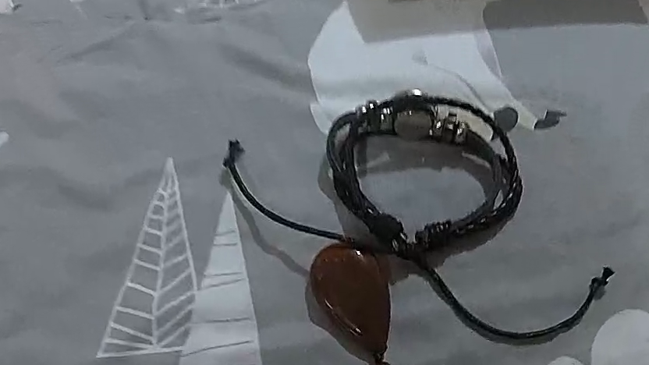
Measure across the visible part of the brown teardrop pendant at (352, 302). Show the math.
Real size ≈ 2.3 cm
Edge pixels: (320, 303), (389, 301)
Size in the image = √((389 - 320)² + (303 - 301)²) = 69 px
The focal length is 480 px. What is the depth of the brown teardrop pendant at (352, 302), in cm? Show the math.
Distance = focal length × real size / size in the image = 480 × 2.3 / 69 = 16.0 cm
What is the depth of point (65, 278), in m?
0.16
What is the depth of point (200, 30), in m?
0.21
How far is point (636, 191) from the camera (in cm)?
18.0
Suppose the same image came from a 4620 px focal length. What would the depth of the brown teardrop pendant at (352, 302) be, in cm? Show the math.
Distance = focal length × real size / size in the image = 4620 × 2.3 / 69 = 154.0 cm
